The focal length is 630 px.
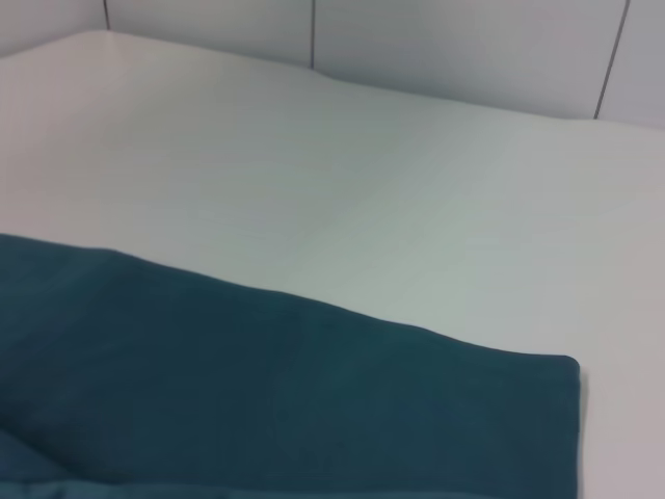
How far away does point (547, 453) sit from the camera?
35.2cm

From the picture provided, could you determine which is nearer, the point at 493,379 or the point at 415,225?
the point at 493,379

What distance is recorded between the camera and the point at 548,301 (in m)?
0.471

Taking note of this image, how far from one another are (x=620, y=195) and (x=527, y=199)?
94 millimetres

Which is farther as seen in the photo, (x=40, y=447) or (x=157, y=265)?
(x=157, y=265)

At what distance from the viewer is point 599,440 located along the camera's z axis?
0.362 m

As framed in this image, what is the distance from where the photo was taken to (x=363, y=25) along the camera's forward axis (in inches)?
33.29

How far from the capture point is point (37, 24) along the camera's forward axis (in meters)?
0.936

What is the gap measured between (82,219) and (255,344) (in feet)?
0.739

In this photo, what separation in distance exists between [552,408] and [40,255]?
39.1 centimetres

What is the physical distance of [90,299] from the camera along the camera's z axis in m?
0.452

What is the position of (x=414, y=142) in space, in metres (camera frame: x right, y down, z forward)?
(0.086, -0.124, 0.715)

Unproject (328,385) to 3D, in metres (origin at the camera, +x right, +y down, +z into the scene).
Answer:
(-0.006, 0.082, 0.390)

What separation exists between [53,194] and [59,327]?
199mm

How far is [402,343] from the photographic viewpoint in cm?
42.5

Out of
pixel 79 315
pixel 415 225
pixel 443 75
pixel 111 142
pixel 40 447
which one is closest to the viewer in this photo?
pixel 40 447

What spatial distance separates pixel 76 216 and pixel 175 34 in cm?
54.3

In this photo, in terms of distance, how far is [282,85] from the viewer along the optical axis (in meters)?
0.857

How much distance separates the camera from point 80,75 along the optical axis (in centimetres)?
85.6

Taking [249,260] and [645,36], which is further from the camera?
[645,36]

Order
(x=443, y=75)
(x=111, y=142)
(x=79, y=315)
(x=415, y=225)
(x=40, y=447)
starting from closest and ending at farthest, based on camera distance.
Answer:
1. (x=40, y=447)
2. (x=79, y=315)
3. (x=415, y=225)
4. (x=111, y=142)
5. (x=443, y=75)

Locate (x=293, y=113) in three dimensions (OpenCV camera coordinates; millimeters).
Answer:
(-56, -170, 775)

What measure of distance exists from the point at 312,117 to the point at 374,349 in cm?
42.1
